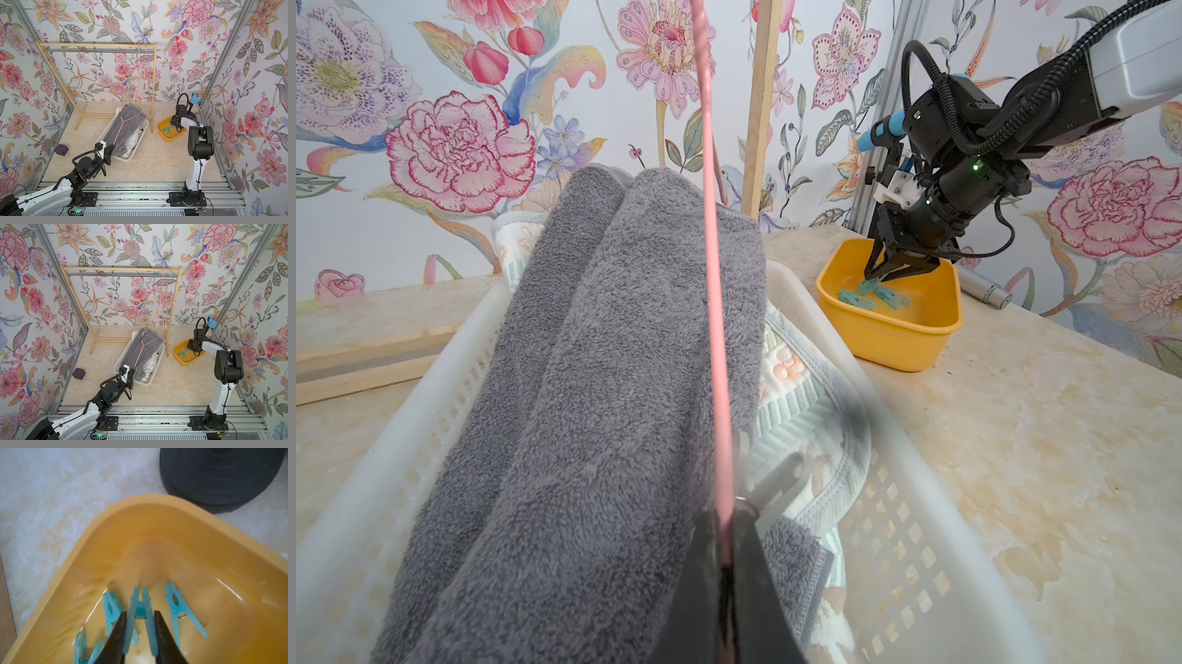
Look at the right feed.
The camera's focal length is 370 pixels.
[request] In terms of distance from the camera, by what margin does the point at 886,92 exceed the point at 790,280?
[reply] It's 41.1 centimetres farther away.
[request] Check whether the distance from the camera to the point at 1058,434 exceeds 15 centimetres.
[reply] yes
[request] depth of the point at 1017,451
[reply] 35.9 centimetres from the camera.
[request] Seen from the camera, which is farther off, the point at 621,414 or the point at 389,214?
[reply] I think the point at 389,214.
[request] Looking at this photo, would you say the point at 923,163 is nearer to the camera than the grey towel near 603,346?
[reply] no
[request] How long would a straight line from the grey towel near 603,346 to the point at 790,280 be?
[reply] About 21.2 centimetres.
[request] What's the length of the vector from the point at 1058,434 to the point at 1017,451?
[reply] Straight line: 6.3 centimetres.
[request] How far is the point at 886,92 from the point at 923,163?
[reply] Close to 46.3 centimetres.
